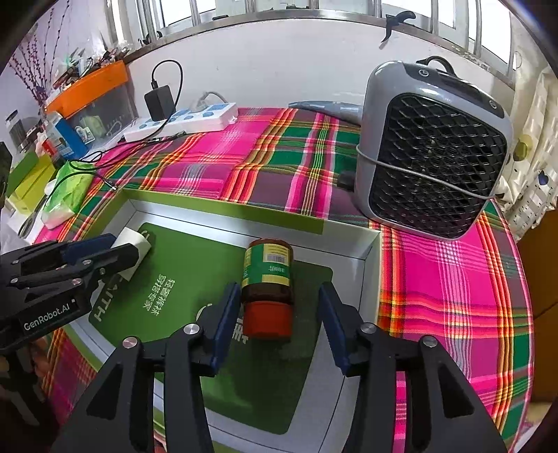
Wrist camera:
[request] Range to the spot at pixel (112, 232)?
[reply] The scene depth at the spot at pixel (112, 232) is 175 mm.
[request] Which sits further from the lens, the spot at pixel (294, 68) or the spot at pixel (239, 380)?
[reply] In this photo, of the spot at pixel (239, 380) and the spot at pixel (294, 68), the more distant one is the spot at pixel (294, 68).
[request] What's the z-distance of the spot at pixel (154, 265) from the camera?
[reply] The spot at pixel (154, 265) lies at roughly 159 mm from the camera.
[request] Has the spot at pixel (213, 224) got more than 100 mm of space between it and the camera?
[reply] Yes.
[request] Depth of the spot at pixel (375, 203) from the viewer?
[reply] The spot at pixel (375, 203) has a depth from the camera of 148 mm.
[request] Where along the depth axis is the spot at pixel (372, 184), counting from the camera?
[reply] The photo places the spot at pixel (372, 184) at a depth of 138 mm.
